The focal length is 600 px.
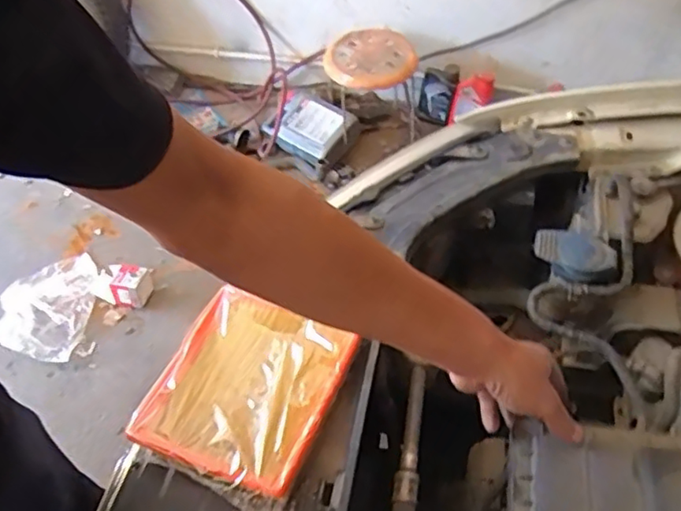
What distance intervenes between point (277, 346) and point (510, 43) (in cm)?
145.5

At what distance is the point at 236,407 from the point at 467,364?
257 mm

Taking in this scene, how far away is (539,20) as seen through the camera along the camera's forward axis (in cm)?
170.6

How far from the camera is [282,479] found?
1.813 ft

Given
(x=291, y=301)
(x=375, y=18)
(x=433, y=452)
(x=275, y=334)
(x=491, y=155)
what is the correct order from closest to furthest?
(x=291, y=301) < (x=275, y=334) < (x=491, y=155) < (x=433, y=452) < (x=375, y=18)

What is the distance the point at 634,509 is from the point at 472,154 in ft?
1.63

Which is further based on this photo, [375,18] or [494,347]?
[375,18]

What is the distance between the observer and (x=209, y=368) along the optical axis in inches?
25.71

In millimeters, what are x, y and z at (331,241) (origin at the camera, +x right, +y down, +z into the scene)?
(-6, -10, 435)

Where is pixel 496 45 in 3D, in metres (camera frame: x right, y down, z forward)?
(0.461, -0.618, 1.767)

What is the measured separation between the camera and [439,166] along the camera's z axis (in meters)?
0.84

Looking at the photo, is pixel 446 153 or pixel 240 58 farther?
pixel 240 58

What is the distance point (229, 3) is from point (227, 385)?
155.9cm

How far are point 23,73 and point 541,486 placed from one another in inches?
19.55

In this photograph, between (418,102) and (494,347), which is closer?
(494,347)

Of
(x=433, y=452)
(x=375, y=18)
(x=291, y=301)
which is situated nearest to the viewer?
(x=291, y=301)

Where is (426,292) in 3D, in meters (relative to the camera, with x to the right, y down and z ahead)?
(0.068, 0.030, 0.468)

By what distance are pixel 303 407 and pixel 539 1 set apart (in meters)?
1.50

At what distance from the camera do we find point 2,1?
0.852ft

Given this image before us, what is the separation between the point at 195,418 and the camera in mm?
621

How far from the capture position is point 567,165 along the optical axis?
79.9 centimetres

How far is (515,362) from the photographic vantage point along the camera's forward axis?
1.618ft

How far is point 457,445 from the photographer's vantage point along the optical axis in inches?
39.03
